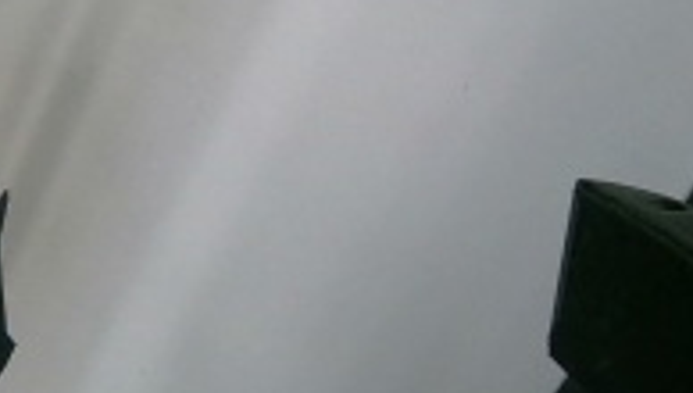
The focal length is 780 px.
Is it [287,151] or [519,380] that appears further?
[519,380]

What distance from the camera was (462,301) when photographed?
0.238 meters

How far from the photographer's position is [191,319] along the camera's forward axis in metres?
0.231

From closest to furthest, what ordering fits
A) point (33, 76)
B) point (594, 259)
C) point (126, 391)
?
point (594, 259) → point (33, 76) → point (126, 391)

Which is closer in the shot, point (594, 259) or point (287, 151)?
point (594, 259)

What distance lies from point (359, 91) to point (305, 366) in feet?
0.276

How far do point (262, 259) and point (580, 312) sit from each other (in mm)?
132

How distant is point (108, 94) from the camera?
0.216 meters

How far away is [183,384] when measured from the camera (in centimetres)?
23.5

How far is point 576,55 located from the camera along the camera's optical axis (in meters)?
0.227

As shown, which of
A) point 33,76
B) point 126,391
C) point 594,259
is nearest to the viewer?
point 594,259

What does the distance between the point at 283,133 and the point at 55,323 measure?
9.1 centimetres

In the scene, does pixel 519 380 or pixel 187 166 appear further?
pixel 519 380

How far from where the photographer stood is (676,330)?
9.0 cm

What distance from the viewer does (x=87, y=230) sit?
223 millimetres

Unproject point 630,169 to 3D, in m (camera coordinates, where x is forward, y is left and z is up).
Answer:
(0.235, -0.077, 0.007)

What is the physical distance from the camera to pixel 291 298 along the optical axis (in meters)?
0.233

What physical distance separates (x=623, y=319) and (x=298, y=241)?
0.139 m

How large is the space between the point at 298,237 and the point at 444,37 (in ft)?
0.227

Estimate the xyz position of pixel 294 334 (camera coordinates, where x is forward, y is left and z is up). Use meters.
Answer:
(0.235, 0.016, -0.042)

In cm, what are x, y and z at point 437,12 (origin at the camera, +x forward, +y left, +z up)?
(22.0, -2.3, 5.0)

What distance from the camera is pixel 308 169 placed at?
22.6cm
